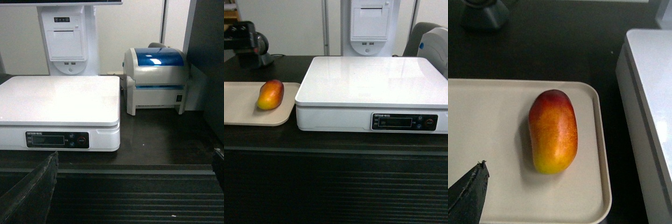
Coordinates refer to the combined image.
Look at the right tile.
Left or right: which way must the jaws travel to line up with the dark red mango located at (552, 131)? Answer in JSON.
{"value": "left"}
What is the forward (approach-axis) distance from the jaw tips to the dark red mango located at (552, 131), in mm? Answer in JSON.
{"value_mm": 144}
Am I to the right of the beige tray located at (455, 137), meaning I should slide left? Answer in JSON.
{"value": true}
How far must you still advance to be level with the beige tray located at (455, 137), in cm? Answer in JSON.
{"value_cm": 18.6}
